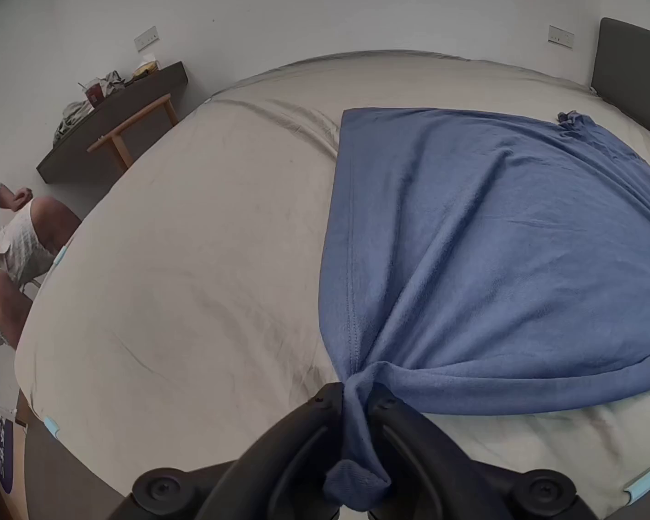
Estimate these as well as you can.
- point (558, 246) or point (307, 192) in front: Point (558, 246).
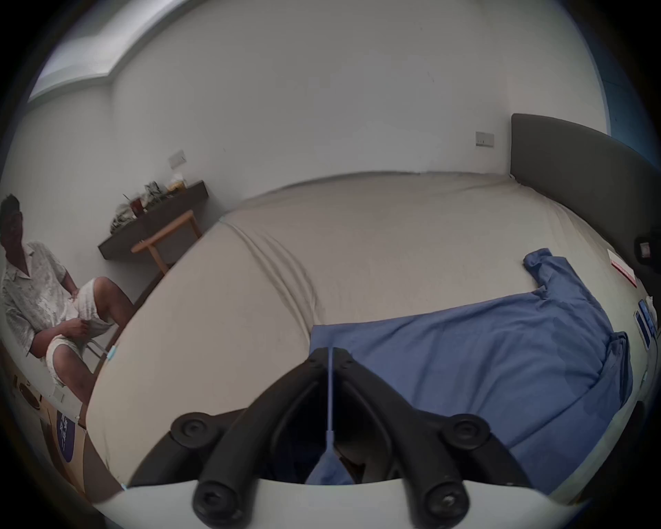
- point (413, 320) or point (462, 121) in front: Point (413, 320).
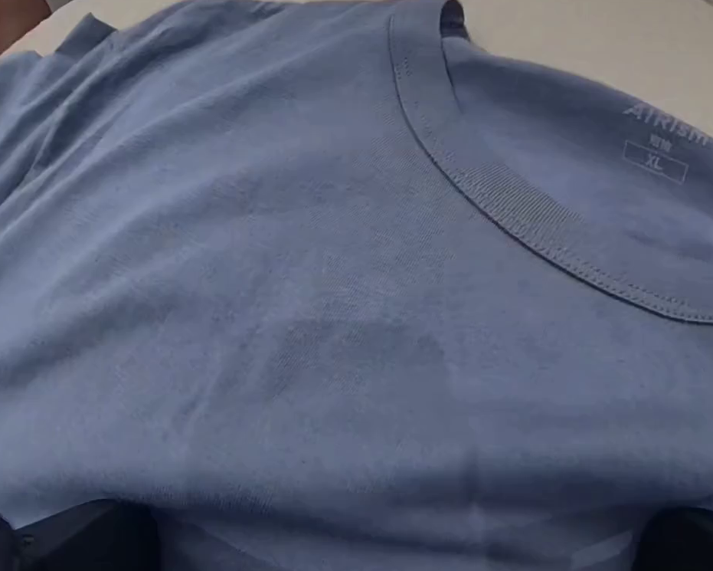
- point (73, 451) or point (118, 262) in front: Point (73, 451).
